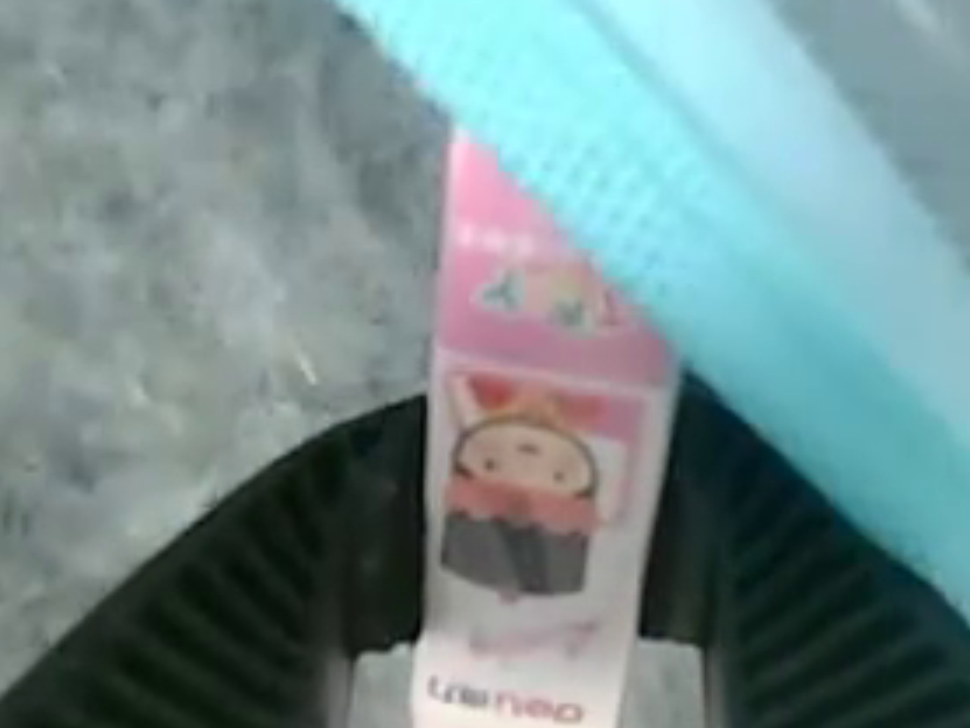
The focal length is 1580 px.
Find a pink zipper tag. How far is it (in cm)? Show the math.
Location: (544, 309)
Edge pixels: (426, 458), (664, 476)
Span in pixels = √((664 − 426)² + (476 − 458)²) = 239 px
Actual span ≈ 1.7 cm
Distance = focal length × actual span / span in pixels = 1580 × 1.7 / 239 = 11.2 cm
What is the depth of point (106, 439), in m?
0.131
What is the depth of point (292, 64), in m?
0.119
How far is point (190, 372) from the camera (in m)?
0.129
